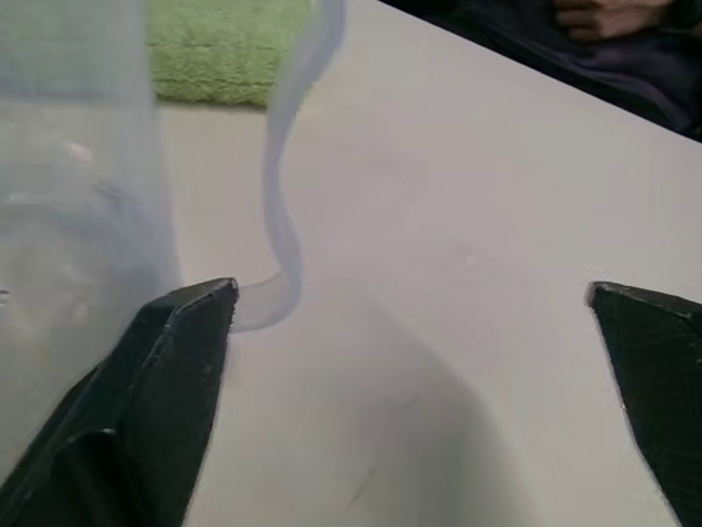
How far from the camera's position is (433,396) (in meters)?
0.131

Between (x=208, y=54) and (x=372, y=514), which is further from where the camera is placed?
(x=208, y=54)

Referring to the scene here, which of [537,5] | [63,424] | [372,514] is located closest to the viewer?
[63,424]

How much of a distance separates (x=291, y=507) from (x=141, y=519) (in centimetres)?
4.7

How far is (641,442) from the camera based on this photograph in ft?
0.280

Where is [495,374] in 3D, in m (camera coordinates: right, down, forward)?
(0.040, 0.031, 0.139)

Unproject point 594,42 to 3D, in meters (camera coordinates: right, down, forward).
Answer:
(0.291, -0.265, 0.606)

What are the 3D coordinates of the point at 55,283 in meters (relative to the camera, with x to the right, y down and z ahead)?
(-0.079, 0.005, 0.129)

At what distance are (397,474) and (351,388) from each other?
23 mm

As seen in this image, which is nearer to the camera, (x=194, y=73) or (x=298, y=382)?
(x=298, y=382)

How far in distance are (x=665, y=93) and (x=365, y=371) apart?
26.73 inches

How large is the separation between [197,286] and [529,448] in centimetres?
9.0

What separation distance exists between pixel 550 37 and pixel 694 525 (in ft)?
2.178

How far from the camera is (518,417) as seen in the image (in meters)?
0.130

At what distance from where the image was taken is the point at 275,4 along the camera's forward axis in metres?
0.237

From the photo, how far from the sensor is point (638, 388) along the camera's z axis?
8.7 centimetres

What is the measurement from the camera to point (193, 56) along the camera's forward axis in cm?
20.0

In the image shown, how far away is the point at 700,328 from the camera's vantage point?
0.073 m

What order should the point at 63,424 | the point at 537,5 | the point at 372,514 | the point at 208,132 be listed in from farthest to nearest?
the point at 537,5 → the point at 208,132 → the point at 372,514 → the point at 63,424

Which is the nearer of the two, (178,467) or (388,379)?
(178,467)

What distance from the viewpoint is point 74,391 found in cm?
6.2

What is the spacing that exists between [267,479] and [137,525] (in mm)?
46

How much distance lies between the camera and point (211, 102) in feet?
0.682
